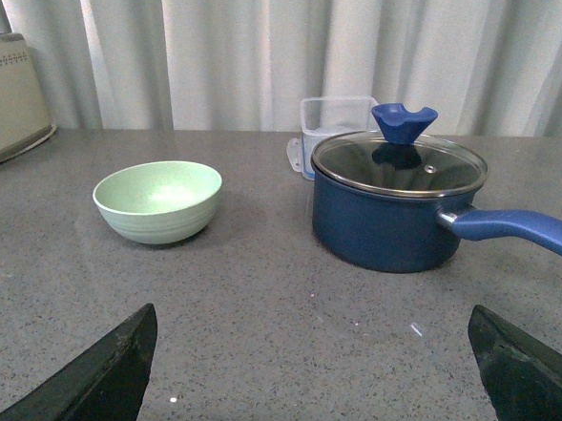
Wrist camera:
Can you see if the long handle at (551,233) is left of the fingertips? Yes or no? no
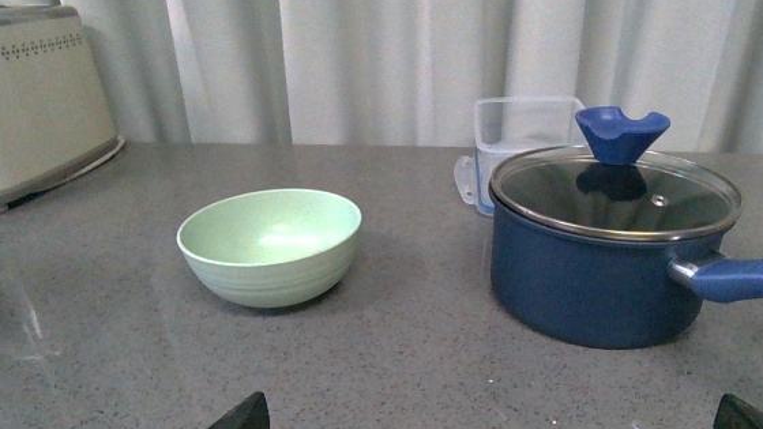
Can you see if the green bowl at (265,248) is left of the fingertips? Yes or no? yes
